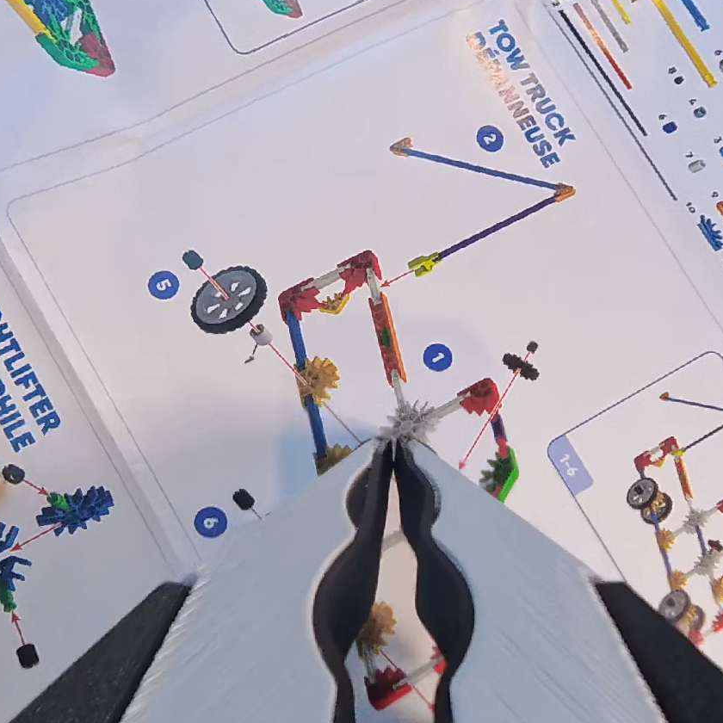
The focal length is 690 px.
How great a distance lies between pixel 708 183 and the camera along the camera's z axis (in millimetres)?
189

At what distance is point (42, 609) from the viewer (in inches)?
5.55

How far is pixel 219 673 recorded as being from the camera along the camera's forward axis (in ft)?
0.25

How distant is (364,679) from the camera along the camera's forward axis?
138 mm

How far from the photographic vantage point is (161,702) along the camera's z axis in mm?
72

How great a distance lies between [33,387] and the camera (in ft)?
0.52

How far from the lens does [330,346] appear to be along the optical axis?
16.7 centimetres

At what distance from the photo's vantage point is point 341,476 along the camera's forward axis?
118mm
